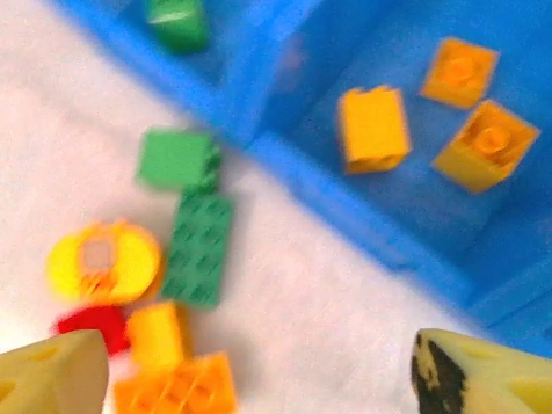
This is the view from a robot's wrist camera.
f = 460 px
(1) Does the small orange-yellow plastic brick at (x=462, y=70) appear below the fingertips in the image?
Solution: no
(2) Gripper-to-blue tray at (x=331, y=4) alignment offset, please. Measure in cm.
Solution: right: 3.3 cm, up: 5.4 cm
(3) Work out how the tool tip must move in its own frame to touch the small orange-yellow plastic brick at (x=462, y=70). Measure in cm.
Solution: right: 12.4 cm, up: 1.3 cm, forward: 20.8 cm
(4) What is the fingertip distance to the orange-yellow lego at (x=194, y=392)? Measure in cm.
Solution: about 16.7 cm
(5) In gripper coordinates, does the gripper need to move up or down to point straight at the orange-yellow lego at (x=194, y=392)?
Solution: down
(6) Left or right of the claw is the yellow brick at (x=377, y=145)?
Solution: right
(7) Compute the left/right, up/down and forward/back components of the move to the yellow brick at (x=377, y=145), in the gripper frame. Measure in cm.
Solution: right: 6.7 cm, down: 2.0 cm, forward: 16.7 cm
